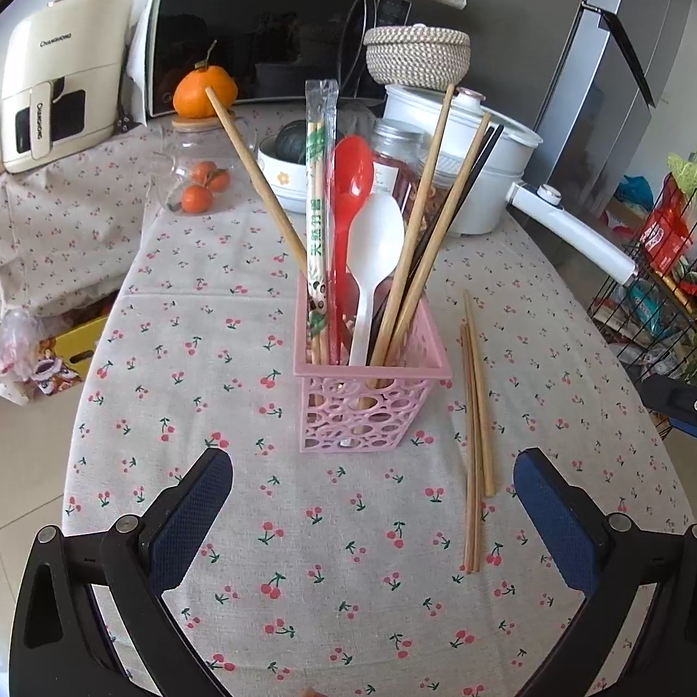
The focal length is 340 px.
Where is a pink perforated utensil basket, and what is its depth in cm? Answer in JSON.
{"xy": [337, 421], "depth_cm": 19.6}
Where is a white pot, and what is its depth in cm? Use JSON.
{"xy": [499, 185], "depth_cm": 38.8}
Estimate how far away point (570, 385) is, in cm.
32.6
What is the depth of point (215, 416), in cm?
22.5
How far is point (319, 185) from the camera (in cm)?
16.1
